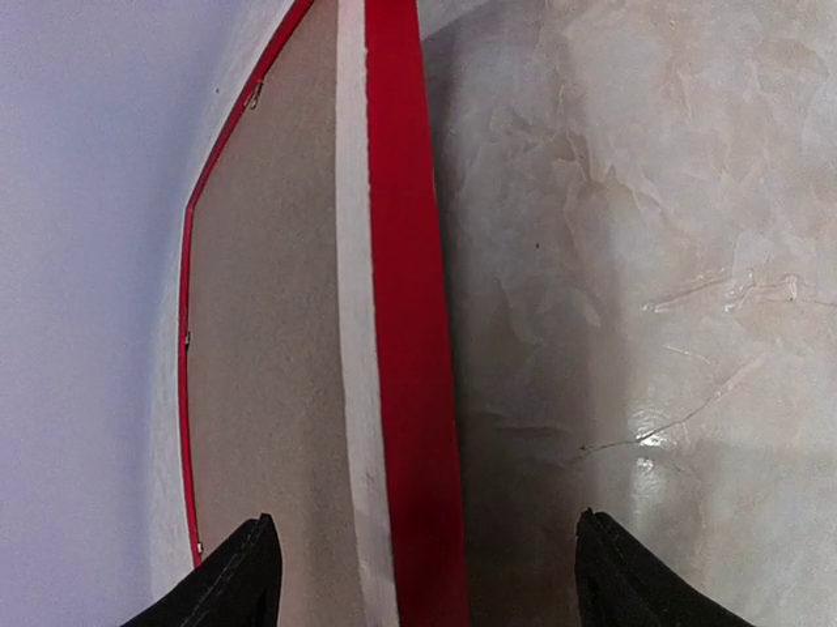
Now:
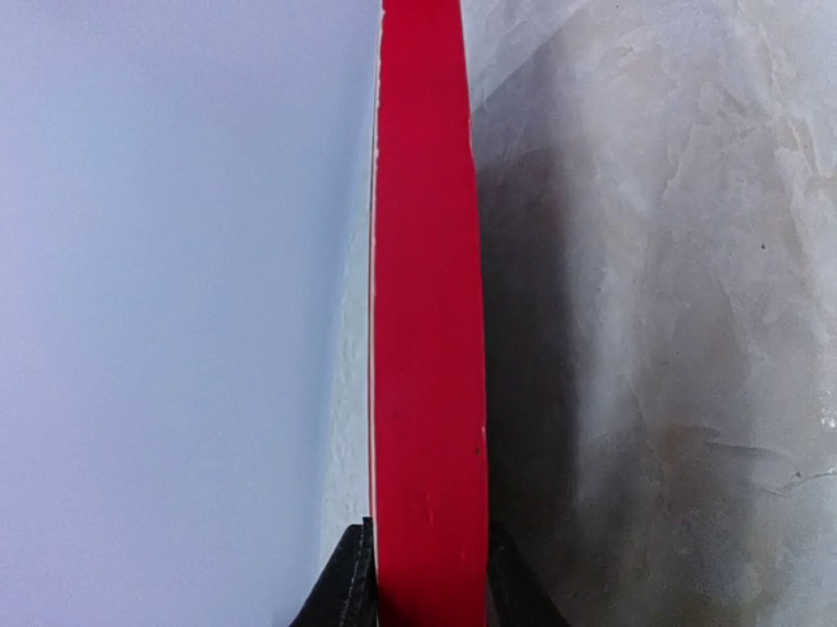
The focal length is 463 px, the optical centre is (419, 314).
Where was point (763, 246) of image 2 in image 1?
[537, 245]
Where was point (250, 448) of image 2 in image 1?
[74, 474]
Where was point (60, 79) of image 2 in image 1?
out of view
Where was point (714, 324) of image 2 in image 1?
[492, 318]
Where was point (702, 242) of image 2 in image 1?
[482, 245]
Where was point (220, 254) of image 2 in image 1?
[46, 268]
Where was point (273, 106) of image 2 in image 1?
[112, 120]
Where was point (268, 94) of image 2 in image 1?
[108, 108]
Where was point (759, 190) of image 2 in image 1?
[535, 196]
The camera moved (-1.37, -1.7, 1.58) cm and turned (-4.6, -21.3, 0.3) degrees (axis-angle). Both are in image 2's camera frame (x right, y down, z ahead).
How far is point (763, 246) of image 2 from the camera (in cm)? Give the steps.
Match in image 1: (537, 245)
Lens distortion: too large to triangulate
Estimated depth ≈ 13.2 cm
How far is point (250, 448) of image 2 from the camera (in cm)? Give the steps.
Match in image 1: (74, 474)
Lens distortion: too large to triangulate
Estimated depth ≈ 56.5 cm
